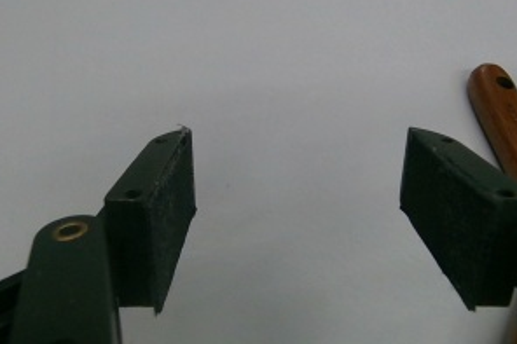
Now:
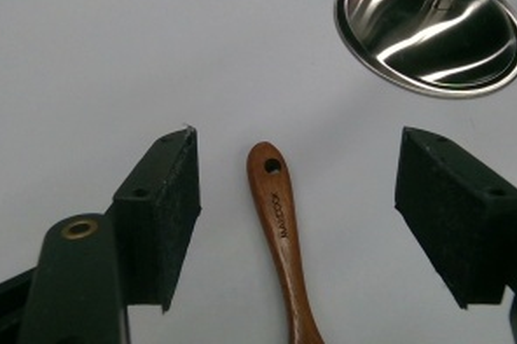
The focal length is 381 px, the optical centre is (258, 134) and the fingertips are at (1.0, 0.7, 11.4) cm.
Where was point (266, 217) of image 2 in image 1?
[499, 121]
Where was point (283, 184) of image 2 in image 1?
[516, 98]
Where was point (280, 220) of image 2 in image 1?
out of view
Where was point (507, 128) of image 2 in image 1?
out of view
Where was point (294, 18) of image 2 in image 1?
out of view
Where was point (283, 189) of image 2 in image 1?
out of view
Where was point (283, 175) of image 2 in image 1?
[515, 92]
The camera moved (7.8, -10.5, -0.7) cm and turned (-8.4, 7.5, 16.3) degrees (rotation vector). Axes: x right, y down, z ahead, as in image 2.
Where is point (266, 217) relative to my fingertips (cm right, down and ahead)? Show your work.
In image 1: (499, 121)
Lens distortion: small
Corrected for the turn = (499, 121) rotated by (8.4, -7.5, -16.3) degrees = (420, 10)
Parallax in y = 10 - 217 = -207 px
Pixels from centre = 10 - 134 = -124 px
Depth = (focal length · move down - pixels from centre · move ahead) / parallax = (381 · (-10.5) - (-124) · (-0.7)) / (-207) = (-4000.5 - 86.8) / (-207) = -4087.3 / (-207) = 19.7 cm
Right of the camera = (x - centre x) · depth / focal length = (266 - 258) · 19.7 / 381 = 0.4 cm
Down from the camera = (y - centre y) · depth / focal length = (217 - 134) · 19.7 / 381 = 4.3 cm
Offset = (right, down, depth) - fingertips = (0.4, 4.3, 19.7) - (1.0, 0.7, 11.4) = (-0.6, 3.6, 8.3) cm
Between the fingers? no
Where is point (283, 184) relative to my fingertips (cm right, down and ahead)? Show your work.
In image 1: (516, 98)
Lens distortion: small
Corrected for the turn = (516, 98) rotated by (8.4, -7.5, -16.3) degrees = (430, -17)
Parallax in y = -17 - 184 = -201 px
Pixels from centre = -17 - 134 = -151 px
Depth = (focal length · move down - pixels from centre · move ahead) / parallax = (381 · (-10.5) - (-151) · (-0.7)) / (-201) = (-4000.5 - 105.7) / (-201) = -4106.2 / (-201) = 20.4 cm
Right of the camera = (x - centre x) · depth / focal length = (283 - 258) · 20.4 / 381 = 1.3 cm
Down from the camera = (y - centre y) · depth / focal length = (184 - 134) · 20.4 / 381 = 2.7 cm
Offset = (right, down, depth) - fingertips = (1.3, 2.7, 20.4) - (1.0, 0.7, 11.4) = (0.3, 2.0, 9.0) cm
Between the fingers? no
